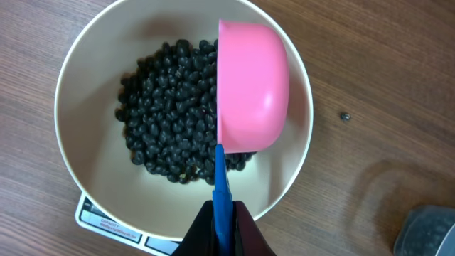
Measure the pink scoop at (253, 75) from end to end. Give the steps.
Real span ≈ 7.0 cm
Opposite edges: (253, 23), (253, 151)
Span in pixels = 151 - 23 = 128 px
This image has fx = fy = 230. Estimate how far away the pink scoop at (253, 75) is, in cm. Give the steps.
Depth = focal length × real span / span in pixels = 230 × 7.0 / 128 = 12.6 cm
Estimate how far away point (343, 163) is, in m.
0.260
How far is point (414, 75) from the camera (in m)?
0.258
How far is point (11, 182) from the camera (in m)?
0.251
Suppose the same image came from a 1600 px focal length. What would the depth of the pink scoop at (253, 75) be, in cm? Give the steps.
Depth = focal length × real span / span in pixels = 1600 × 7.0 / 128 = 87.5 cm
